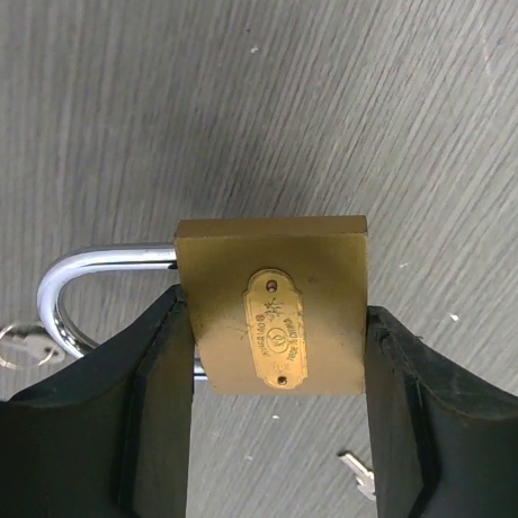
Prompt: A vertical line starts at the photo's centre and slides sideways. To reach a side edge without ever crossing the key at (34, 344), which way should it slide, left or right?
Response: Right

Prompt: Relative to the key at (34, 344), is steering to the right a move away from or toward it?
Response: Away from

